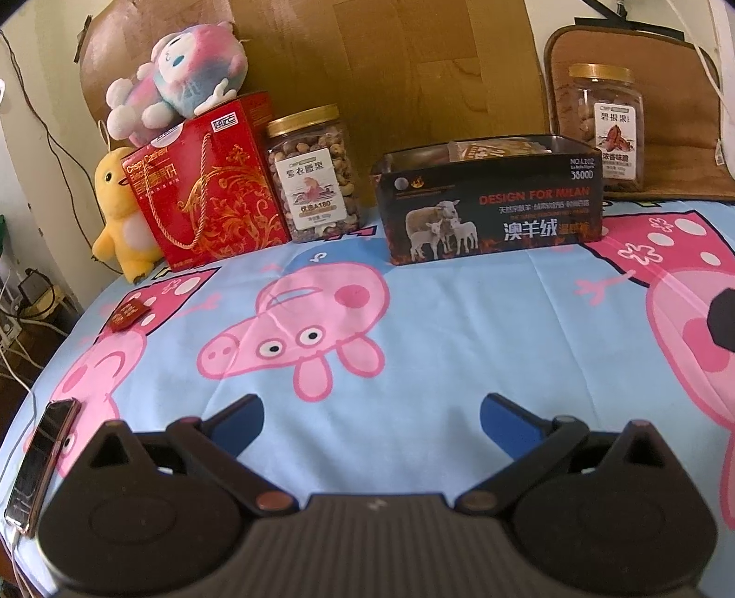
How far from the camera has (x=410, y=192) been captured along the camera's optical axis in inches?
10.56

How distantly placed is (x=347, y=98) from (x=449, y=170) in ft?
0.912

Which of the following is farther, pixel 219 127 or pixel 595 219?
pixel 219 127

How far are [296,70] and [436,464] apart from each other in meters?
0.508

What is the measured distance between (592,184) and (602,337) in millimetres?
143

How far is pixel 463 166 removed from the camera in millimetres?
250

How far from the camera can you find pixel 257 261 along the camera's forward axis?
0.394 metres

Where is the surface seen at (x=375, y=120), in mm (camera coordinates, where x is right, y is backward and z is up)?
(10, -454, 258)

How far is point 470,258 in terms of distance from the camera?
287mm

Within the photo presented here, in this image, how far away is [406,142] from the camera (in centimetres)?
46.8

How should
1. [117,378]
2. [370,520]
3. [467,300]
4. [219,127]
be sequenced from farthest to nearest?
1. [219,127]
2. [117,378]
3. [467,300]
4. [370,520]

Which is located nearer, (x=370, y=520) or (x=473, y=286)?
(x=370, y=520)

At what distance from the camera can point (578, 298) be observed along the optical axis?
0.211m

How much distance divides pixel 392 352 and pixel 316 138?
0.265 meters

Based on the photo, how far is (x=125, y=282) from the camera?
49.4cm

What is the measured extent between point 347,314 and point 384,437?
0.116 metres

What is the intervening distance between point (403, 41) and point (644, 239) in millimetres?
387

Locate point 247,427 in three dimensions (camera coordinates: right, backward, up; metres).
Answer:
(-0.044, -0.114, -0.046)

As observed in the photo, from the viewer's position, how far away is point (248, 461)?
0.172 m

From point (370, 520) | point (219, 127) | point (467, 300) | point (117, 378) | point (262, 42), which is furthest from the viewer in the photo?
point (262, 42)

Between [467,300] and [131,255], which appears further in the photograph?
[131,255]

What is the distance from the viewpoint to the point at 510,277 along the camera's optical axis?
25.0 centimetres

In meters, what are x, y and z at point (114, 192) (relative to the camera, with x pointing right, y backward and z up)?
(-0.383, -0.400, 0.166)
